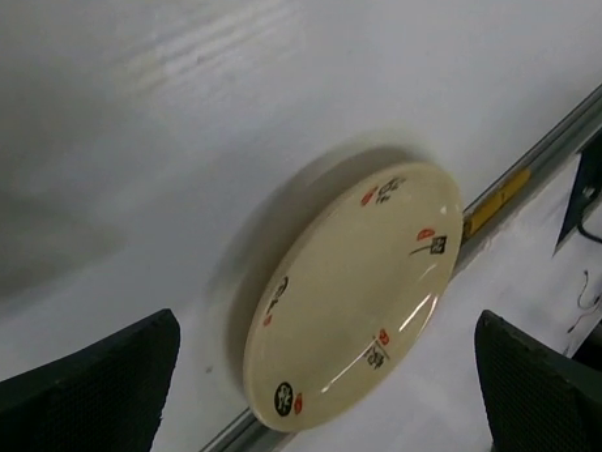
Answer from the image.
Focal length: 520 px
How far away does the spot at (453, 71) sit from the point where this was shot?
246 millimetres

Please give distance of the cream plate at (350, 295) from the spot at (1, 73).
186 millimetres

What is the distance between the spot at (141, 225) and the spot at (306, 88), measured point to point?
75 millimetres

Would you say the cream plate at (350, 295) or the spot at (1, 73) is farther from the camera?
the cream plate at (350, 295)

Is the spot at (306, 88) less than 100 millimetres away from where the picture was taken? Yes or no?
no

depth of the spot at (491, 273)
390 millimetres

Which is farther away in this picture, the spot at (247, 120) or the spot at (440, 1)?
the spot at (440, 1)

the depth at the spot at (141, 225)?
167 millimetres

